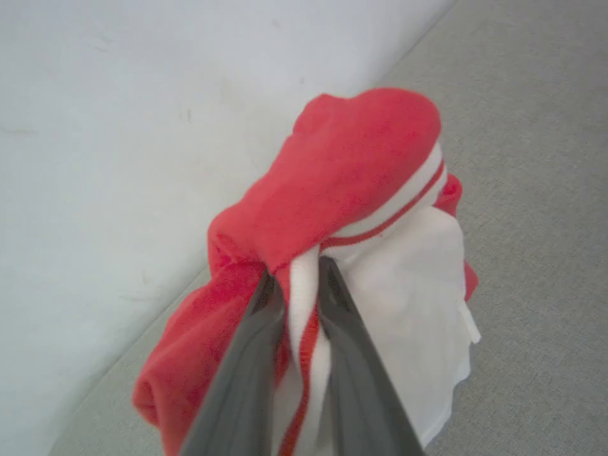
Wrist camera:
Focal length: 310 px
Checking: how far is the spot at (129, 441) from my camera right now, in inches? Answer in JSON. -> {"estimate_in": 13.5}
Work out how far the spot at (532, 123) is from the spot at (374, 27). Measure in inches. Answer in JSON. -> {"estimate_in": 9.5}
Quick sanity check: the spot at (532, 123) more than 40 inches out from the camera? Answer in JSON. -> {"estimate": false}
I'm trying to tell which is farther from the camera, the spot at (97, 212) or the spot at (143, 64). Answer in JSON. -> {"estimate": "spot at (97, 212)"}
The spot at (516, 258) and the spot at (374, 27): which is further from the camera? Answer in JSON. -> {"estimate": "spot at (374, 27)"}
